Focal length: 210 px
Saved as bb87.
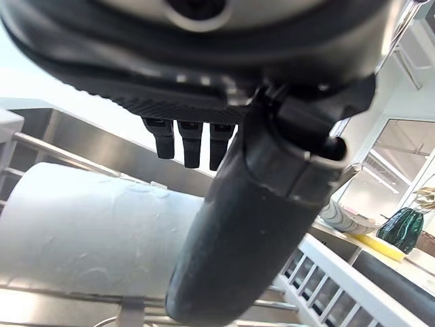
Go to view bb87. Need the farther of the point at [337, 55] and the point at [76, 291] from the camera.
point at [76, 291]
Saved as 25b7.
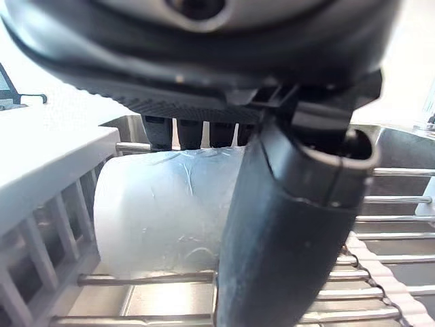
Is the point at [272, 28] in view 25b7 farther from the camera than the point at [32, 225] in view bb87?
No
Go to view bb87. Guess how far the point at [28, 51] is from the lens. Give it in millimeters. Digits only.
49
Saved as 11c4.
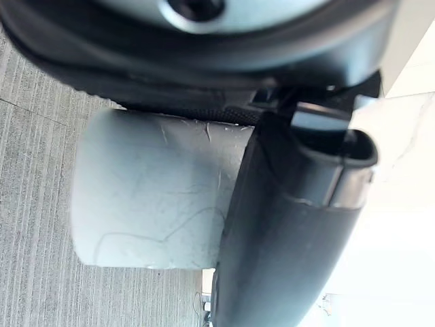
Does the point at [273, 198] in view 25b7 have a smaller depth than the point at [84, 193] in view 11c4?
Yes
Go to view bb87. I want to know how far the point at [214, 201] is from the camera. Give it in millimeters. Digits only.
72
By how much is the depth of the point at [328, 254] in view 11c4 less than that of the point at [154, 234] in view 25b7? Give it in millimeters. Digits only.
27
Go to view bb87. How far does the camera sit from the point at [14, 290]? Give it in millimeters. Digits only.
116
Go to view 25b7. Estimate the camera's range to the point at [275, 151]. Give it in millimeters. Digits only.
56
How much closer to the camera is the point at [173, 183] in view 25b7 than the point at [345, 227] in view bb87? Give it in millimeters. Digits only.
518
